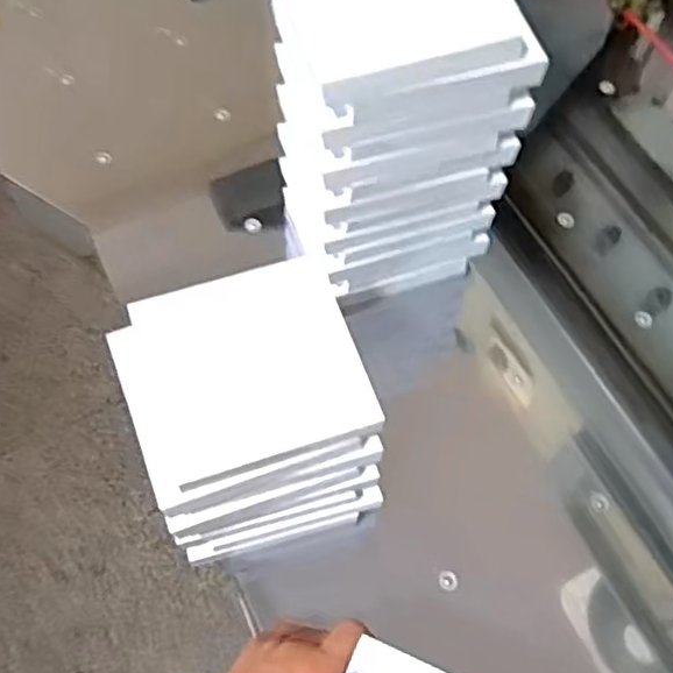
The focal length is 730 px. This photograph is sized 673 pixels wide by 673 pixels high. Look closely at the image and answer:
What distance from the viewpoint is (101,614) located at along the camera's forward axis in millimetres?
1376

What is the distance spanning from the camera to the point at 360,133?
0.578 meters

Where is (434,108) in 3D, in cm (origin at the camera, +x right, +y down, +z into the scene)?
(7.5, -17.2, 58.3)

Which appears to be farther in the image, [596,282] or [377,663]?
[596,282]

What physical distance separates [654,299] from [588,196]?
0.180m

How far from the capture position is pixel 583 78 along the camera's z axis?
3.538ft

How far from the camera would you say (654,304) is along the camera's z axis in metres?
1.058

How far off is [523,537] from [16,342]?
4.022ft

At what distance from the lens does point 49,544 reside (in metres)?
1.439

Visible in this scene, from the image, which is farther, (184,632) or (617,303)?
(184,632)

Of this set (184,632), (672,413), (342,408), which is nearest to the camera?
(342,408)

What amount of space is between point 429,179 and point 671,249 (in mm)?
543

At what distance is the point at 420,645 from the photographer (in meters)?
1.588

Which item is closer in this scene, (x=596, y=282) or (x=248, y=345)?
(x=248, y=345)

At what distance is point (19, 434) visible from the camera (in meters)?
1.540

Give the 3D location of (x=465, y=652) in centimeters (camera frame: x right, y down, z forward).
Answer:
(28.5, 70.6, 157.8)

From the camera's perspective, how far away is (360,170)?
60.9cm

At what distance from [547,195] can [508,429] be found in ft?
1.968

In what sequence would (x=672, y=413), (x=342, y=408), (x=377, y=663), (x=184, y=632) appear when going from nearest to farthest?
(x=377, y=663) → (x=342, y=408) → (x=672, y=413) → (x=184, y=632)

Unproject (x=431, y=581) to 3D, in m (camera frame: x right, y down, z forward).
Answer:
(0.217, 0.566, 1.640)

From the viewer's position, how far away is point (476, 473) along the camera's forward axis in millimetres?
1623

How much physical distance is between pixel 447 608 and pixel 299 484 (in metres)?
1.203

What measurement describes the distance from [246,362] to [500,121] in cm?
28.2
